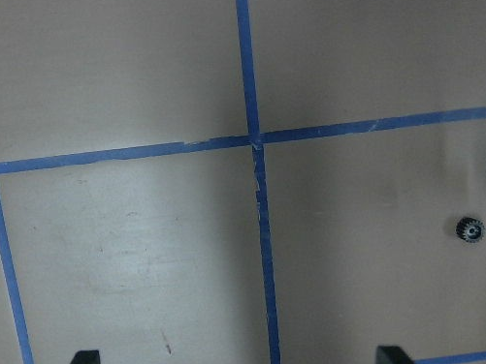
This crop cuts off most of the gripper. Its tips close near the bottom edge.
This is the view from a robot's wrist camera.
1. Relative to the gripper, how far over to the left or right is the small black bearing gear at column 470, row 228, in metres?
0.232 m to the right
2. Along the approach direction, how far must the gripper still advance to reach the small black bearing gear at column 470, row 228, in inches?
Around 10.0 in
